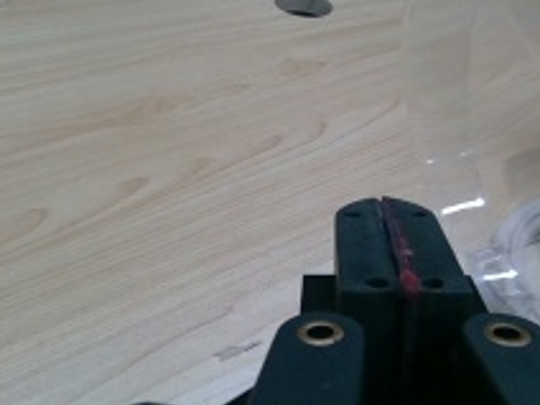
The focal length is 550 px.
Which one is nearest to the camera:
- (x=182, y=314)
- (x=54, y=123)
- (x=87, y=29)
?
(x=182, y=314)

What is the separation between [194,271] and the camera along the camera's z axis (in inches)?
9.97

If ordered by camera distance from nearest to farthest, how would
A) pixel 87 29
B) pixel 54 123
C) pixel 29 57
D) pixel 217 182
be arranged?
pixel 217 182, pixel 54 123, pixel 29 57, pixel 87 29

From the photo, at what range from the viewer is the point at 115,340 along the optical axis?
22.6 centimetres

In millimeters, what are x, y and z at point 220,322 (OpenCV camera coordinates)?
(-20, 50, 234)

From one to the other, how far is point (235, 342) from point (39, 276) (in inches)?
3.54

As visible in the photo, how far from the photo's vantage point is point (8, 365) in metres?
0.215

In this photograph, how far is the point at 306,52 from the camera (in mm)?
411

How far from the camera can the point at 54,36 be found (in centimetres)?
39.5

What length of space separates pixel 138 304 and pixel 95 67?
19.5cm

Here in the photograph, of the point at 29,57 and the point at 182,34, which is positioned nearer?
the point at 29,57

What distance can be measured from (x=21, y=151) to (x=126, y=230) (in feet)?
0.270

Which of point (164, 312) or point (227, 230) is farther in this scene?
point (227, 230)

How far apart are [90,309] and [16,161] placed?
107mm

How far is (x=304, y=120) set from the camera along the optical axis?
347mm

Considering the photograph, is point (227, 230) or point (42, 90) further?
point (42, 90)

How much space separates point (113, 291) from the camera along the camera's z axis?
0.243m

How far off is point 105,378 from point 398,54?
1.052ft

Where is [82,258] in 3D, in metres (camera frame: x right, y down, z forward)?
(-0.082, 0.025, 0.255)

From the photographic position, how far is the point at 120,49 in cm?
39.1

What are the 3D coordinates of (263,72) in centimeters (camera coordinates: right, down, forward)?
(-0.3, -8.9, 38.5)

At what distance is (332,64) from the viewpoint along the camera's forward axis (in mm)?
402

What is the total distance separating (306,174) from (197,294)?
0.326ft
